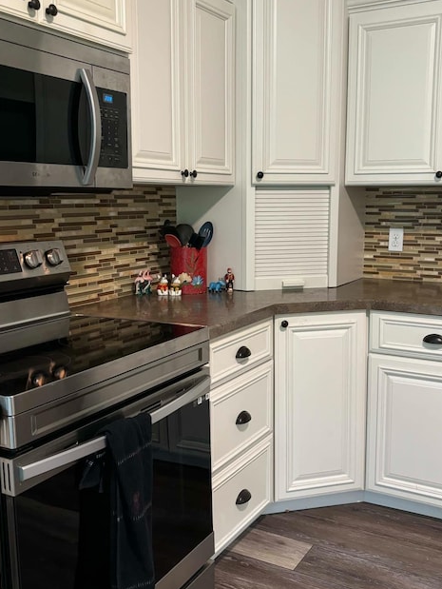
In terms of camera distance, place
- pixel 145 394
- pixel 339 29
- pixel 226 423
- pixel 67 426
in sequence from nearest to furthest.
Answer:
pixel 67 426 < pixel 145 394 < pixel 226 423 < pixel 339 29

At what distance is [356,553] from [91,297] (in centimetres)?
137

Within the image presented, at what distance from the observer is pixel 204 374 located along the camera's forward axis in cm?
193

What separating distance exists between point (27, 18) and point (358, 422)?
6.24 ft

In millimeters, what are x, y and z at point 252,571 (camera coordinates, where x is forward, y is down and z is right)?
(2197, 978, 112)

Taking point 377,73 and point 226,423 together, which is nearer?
point 226,423

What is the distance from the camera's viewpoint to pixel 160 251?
8.94ft

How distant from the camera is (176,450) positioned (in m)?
1.77

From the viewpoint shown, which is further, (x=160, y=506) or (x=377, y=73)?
(x=377, y=73)

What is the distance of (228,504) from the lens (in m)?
2.18

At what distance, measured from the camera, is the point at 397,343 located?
2432 mm

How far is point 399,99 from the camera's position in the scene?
2603 millimetres

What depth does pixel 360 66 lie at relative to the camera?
2.66 meters

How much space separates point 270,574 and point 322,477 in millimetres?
503

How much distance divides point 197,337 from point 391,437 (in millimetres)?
1096

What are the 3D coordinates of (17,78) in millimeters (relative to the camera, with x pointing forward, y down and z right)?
(1560, -541, -509)

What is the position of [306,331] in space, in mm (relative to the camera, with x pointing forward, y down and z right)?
(2447, 148, 342)

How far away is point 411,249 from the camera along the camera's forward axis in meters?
2.95

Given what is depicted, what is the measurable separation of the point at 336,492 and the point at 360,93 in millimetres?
1724

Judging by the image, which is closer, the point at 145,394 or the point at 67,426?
the point at 67,426

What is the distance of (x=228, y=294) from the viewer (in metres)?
2.61

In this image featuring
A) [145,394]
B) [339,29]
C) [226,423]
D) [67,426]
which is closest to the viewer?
[67,426]

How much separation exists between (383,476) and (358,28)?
192cm
